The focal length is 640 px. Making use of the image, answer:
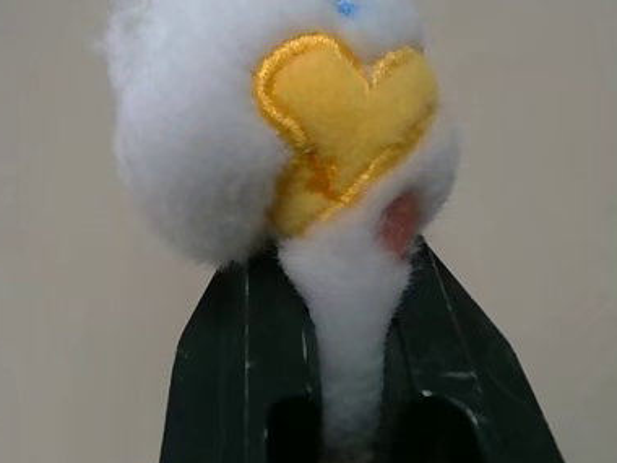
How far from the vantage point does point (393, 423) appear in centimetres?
6.6

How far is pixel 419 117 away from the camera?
0.069 meters

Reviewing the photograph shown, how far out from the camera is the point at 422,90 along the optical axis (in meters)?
0.071

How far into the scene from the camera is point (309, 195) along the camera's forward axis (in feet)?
0.221

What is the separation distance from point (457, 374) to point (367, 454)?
0.015 m

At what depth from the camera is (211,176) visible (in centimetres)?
6.5

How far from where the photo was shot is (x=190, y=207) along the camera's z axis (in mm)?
67

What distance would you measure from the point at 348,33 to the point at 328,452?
0.046 metres

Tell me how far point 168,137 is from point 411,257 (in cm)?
3.0

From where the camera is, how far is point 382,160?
67 mm

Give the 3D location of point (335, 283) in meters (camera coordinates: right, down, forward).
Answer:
(0.003, 0.005, 0.068)

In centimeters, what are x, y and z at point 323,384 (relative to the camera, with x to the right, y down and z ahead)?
(0.2, 1.6, 6.9)

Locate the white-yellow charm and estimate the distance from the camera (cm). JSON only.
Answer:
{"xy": [280, 86], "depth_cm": 6.5}

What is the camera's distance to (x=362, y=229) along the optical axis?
0.220ft
